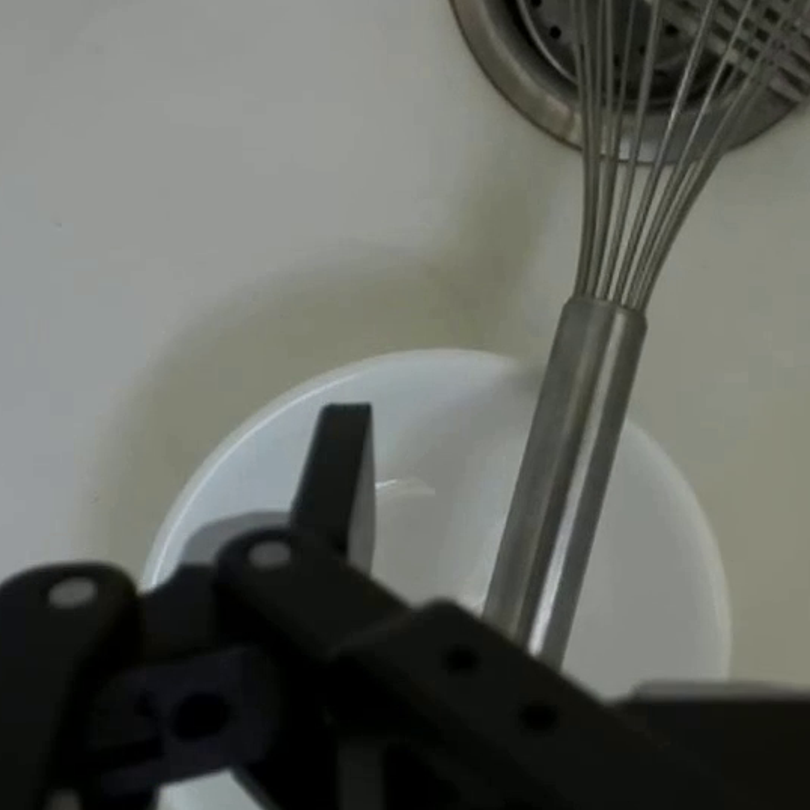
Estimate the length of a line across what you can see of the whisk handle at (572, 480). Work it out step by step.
Real size ~ 1.8 cm
Endpoints: (520, 467), (603, 489)
Apparent size = sqrt((603 - 520)**2 + (489 - 467)**2) = 86 px
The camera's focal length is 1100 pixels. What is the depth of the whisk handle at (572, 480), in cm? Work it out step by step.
Distance from the camera = focal length * real size / apparent size = 1100 * 1.8 / 86 = 23.0 cm
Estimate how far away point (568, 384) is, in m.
0.230
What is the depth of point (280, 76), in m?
0.263
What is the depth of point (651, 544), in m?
0.264
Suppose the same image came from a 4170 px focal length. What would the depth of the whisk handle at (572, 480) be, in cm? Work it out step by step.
Distance from the camera = focal length * real size / apparent size = 4170 * 1.8 / 86 = 87.3 cm
